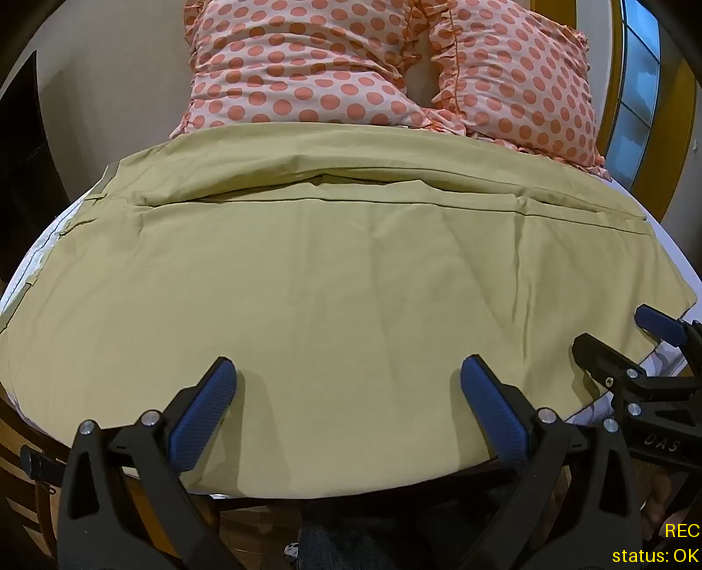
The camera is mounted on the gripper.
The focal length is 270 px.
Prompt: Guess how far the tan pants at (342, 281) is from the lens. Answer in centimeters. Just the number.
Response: 14.5

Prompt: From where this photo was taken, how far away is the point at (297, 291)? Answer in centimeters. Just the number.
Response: 14.0

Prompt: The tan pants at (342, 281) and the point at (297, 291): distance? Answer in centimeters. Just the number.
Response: 2.5

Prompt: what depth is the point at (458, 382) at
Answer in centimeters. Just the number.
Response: 10.5

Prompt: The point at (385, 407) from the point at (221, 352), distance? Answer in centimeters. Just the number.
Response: 7.8

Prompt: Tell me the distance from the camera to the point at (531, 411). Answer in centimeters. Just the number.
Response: 6.5

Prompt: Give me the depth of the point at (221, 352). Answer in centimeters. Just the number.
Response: 11.4

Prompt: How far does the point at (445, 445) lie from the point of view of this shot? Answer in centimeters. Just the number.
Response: 8.7

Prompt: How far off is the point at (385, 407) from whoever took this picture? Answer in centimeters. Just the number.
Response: 9.9

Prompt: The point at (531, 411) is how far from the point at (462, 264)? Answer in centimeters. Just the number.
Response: 10.4

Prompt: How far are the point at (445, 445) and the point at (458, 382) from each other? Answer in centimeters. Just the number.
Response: 2.9

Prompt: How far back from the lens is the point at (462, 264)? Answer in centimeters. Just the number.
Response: 15.4

